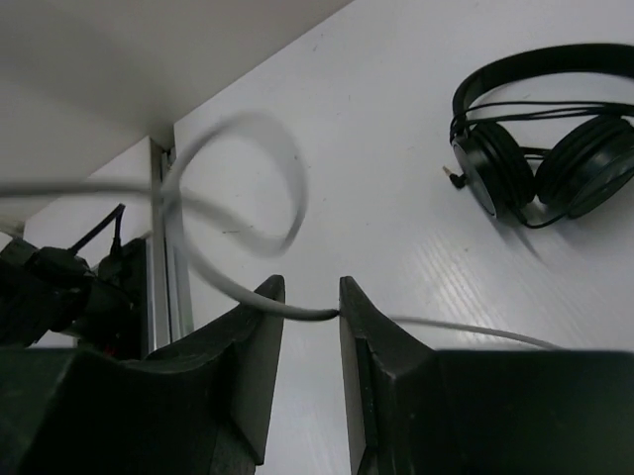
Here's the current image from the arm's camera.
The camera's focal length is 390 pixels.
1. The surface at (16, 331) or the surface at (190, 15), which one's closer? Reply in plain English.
It's the surface at (16, 331).
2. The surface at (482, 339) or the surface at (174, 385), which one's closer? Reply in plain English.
It's the surface at (174, 385).
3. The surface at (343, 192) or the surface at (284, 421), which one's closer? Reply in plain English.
It's the surface at (284, 421).
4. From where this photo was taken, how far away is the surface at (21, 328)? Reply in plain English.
31.9 centimeters, roughly.
